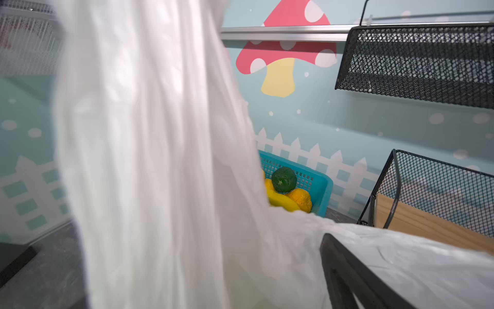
I'd like to know the width of the dark green fruit at (283,178).
(A) 0.116 m
(B) 0.066 m
B
Give the depth of the teal basket at (312,180) relative to the camera.
(A) 0.689 m
(B) 0.476 m
B
